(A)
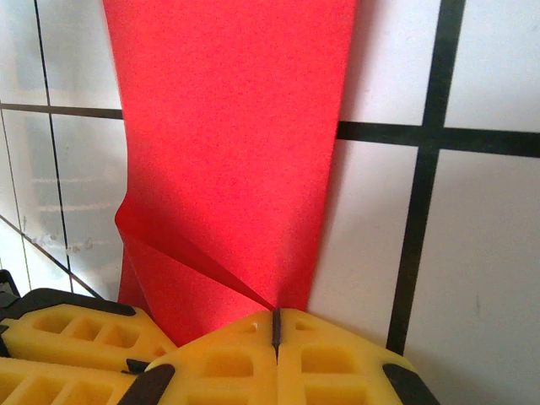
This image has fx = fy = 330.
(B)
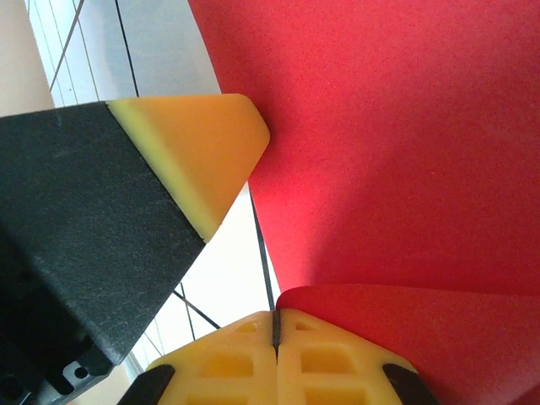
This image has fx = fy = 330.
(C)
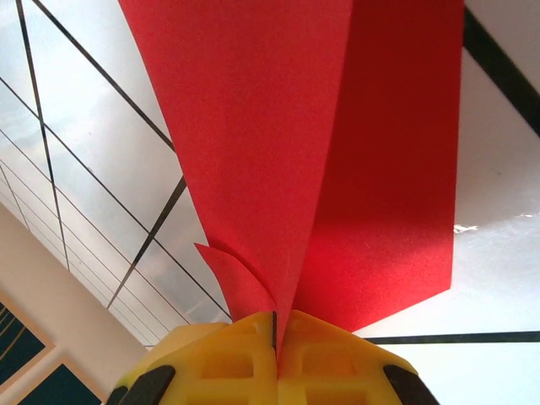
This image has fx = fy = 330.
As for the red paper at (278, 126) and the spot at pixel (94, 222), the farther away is the spot at pixel (94, 222).
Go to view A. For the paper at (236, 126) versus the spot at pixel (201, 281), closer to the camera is the paper at (236, 126).
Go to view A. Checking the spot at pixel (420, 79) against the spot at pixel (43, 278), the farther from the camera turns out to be the spot at pixel (43, 278).
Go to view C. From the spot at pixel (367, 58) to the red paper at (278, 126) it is 3.0 cm.
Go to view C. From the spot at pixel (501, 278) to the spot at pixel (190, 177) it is 10.8 cm.
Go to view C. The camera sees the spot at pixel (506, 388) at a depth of 10.4 cm.
